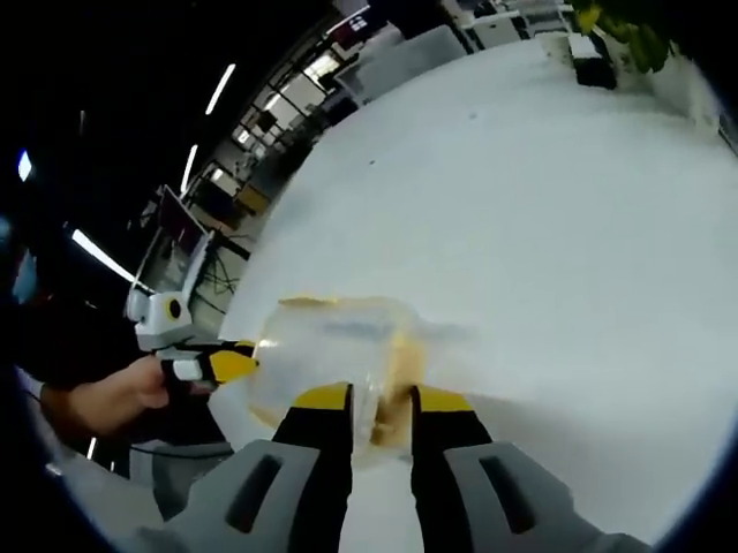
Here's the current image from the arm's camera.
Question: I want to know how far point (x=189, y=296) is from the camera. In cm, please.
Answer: 55.7 cm

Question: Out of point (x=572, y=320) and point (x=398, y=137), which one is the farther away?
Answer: point (x=398, y=137)

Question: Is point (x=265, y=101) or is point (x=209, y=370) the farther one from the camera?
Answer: point (x=265, y=101)

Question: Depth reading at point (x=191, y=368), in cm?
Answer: 17.6 cm

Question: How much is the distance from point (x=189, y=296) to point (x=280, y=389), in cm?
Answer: 61.0 cm

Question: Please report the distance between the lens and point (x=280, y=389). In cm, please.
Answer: 17.4 cm

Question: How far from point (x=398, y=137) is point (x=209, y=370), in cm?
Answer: 49.6 cm

